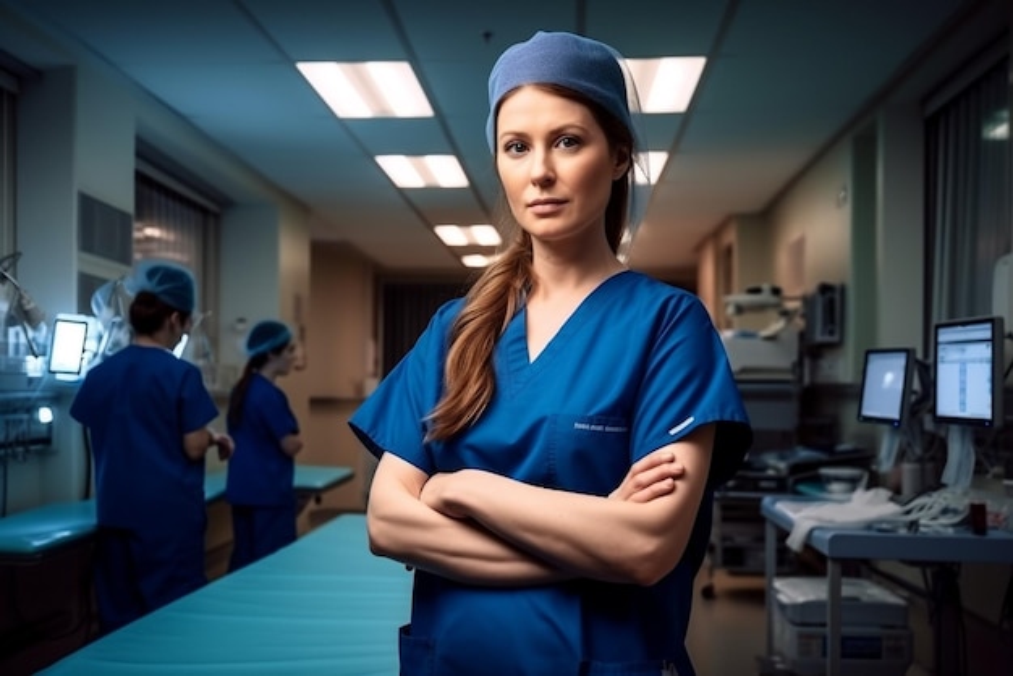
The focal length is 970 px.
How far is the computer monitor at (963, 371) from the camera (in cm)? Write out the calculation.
Opposite edges: (971, 318), (969, 425)
True size ≈ 32.5 cm
Size in pixels = √((971 - 969)² + (425 - 318)²) = 107 px
Depth = focal length × true size / size in pixels = 970 × 32.5 / 107 = 294.6 cm
